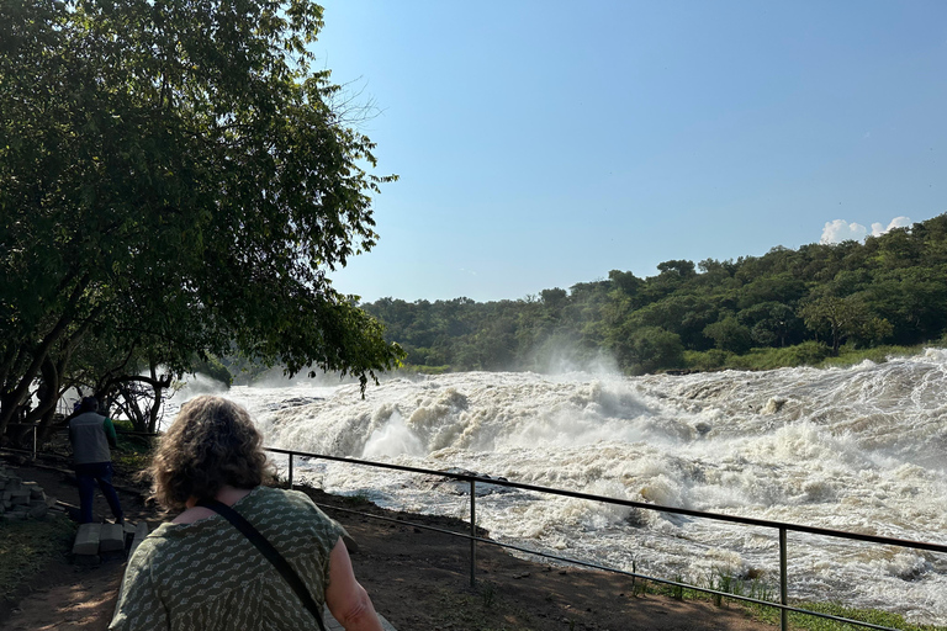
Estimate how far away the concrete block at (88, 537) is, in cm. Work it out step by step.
Edge pixels: (86, 523), (86, 556)
Physical span: about 30.6 cm
Span in pixels = 556 - 523 = 33 px
Focal length: about 660 px
Distance from the camera = focal length * physical span / span in pixels = 660 * 30.6 / 33 = 612.0 cm
